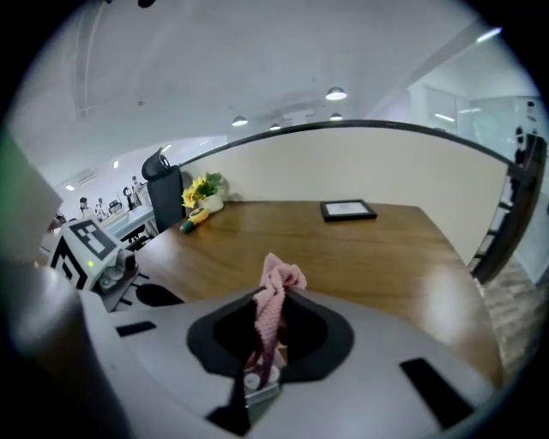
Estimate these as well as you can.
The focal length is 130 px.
- How far away does the point at [339, 110] sit from the point where this was shot, in inches?
- 148.1 inches.
- How far away does the point at [217, 184] sit from the point where this was shot, in inches?
- 21.4 inches.
- How far away does the point at [197, 228] sit from the point where this was shot, in inches?
- 18.2 inches.
- How far away does the point at [212, 221] sit from the point where this was shot, in inches?
- 19.4 inches.
